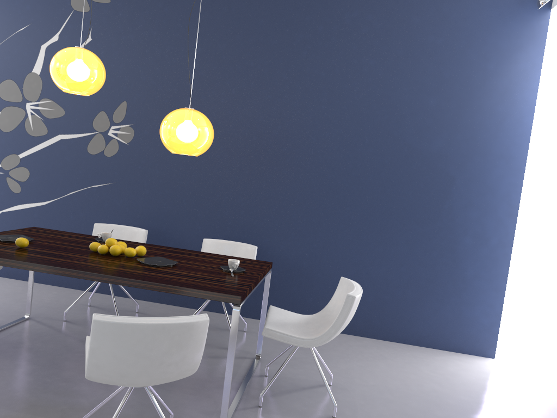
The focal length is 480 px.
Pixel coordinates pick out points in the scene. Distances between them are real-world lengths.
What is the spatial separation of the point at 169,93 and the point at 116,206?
4.18ft

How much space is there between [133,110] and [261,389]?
3.04m

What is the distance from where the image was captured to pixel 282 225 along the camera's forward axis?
15.5ft

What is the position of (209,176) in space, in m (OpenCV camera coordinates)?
(-0.68, -0.32, 4.80)

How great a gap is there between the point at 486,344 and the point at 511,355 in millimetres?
378

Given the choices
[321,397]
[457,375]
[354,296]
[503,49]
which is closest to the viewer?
[354,296]

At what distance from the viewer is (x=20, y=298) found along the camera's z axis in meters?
4.58

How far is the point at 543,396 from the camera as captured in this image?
3.78 m

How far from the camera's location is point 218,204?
4807 mm

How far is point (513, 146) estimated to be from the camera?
4.38m

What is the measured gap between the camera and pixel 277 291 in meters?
4.77

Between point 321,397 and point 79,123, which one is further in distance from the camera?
point 79,123

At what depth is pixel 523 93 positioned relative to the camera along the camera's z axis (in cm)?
434

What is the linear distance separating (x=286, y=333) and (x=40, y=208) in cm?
338

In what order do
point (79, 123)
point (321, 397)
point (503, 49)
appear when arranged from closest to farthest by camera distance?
point (321, 397) → point (503, 49) → point (79, 123)

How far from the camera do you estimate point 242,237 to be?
4.79 meters

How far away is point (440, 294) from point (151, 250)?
2691 millimetres

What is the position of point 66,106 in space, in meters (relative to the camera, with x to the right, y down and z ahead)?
(-2.19, -1.05, 4.97)

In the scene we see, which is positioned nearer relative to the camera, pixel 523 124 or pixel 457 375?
pixel 457 375

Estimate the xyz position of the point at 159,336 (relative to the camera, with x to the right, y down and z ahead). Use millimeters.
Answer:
(-509, 544, 2058)

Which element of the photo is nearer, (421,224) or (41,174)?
(421,224)

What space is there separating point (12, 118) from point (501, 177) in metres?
4.92

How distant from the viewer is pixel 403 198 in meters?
4.55
